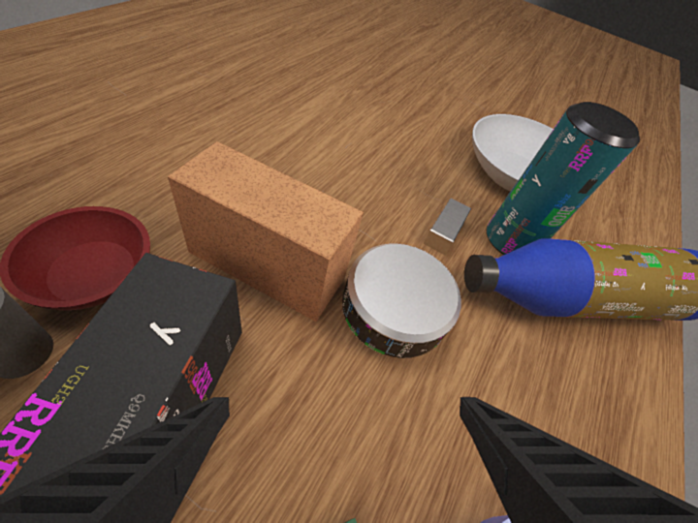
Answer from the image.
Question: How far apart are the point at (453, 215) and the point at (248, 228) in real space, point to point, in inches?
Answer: 7.7 inches

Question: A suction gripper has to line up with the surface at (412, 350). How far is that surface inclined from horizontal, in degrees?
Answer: 90°

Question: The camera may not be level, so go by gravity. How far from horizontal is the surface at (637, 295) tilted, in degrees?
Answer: 56°

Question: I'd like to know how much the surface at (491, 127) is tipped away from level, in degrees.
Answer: 55°

